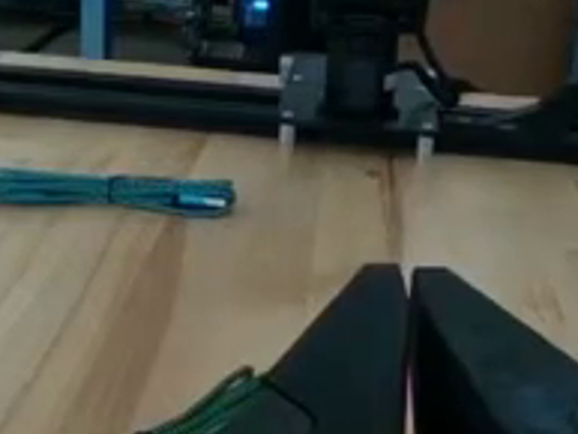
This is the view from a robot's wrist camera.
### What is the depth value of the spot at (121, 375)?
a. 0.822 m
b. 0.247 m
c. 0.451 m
c

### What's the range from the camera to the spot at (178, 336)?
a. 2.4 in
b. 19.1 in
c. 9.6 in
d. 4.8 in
b

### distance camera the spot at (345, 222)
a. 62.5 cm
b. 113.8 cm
a

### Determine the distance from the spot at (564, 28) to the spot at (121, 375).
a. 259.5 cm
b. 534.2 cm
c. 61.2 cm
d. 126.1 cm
a

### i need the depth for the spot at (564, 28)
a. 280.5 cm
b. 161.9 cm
a

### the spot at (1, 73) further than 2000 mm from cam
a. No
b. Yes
a

